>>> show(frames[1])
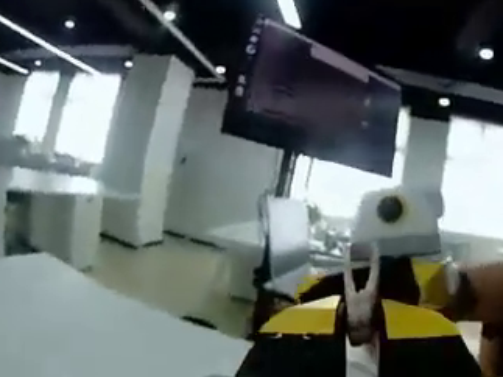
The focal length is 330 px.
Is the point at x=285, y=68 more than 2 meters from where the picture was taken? nope
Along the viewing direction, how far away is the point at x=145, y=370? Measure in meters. 0.60 meters
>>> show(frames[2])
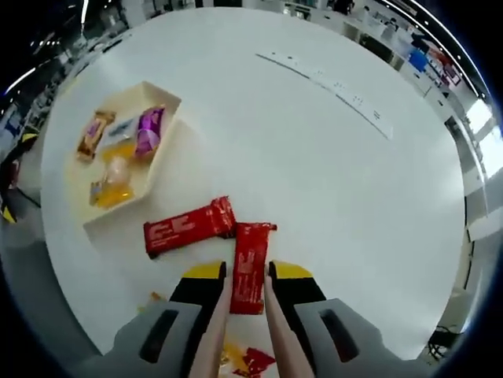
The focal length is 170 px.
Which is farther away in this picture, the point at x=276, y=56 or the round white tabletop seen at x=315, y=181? the point at x=276, y=56
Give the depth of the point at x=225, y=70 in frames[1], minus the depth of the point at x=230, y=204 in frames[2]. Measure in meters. 4.65 meters
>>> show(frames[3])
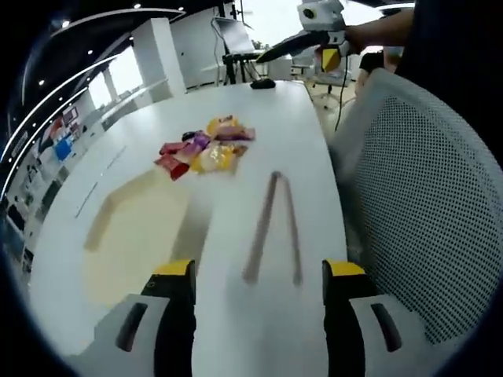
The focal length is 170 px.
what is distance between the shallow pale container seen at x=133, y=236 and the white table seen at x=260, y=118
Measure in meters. 0.35 meters
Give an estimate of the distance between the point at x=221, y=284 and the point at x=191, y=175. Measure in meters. 0.18 meters
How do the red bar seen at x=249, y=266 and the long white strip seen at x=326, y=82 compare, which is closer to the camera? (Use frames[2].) the red bar
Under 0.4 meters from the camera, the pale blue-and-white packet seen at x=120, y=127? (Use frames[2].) yep
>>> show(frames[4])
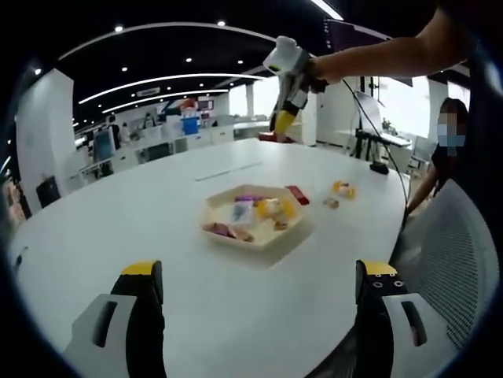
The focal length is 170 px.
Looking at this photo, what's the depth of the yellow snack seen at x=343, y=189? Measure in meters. 0.43 meters
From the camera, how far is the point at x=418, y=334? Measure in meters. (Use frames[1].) 0.08 meters
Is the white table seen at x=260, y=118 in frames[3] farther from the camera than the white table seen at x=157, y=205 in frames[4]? nope
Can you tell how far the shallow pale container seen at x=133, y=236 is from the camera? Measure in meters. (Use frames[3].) 0.18 meters
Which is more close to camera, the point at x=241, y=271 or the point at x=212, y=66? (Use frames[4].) the point at x=241, y=271
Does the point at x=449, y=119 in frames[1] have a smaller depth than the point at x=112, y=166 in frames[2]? nope
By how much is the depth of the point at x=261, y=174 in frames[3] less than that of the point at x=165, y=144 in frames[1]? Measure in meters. 4.37 meters
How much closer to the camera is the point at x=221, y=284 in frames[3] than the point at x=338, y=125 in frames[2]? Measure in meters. 0.05 meters
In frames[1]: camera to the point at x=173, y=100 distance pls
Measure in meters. 4.56 meters
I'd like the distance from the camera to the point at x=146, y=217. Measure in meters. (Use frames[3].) 0.20 meters
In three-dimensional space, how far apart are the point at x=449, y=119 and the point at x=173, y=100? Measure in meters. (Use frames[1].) 4.03 meters
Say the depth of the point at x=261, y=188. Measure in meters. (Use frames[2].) 0.16 meters
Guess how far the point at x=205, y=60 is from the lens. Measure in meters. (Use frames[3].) 3.32 meters
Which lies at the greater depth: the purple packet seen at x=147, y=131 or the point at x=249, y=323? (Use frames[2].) the purple packet seen at x=147, y=131
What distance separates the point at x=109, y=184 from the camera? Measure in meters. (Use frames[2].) 0.14 meters
